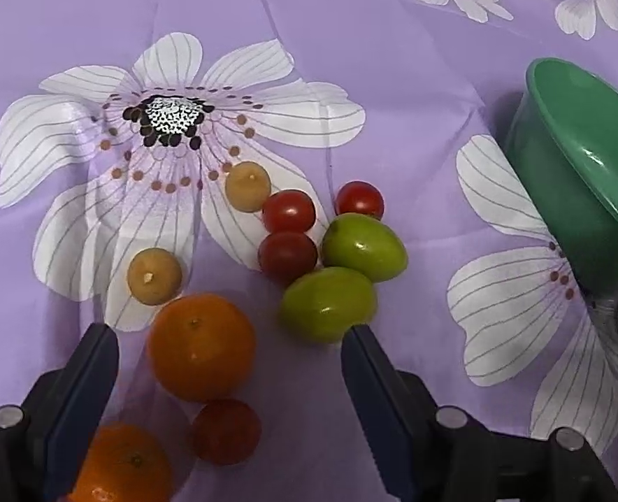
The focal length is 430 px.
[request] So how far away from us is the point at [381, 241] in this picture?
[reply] About 8.5 inches.
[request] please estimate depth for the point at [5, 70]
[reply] About 9.9 inches.
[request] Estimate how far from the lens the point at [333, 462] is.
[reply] About 7.0 inches.
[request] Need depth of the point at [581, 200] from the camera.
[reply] About 8.6 inches.
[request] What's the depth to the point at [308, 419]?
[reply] About 7.4 inches.
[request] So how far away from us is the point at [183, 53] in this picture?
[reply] About 11.9 inches.
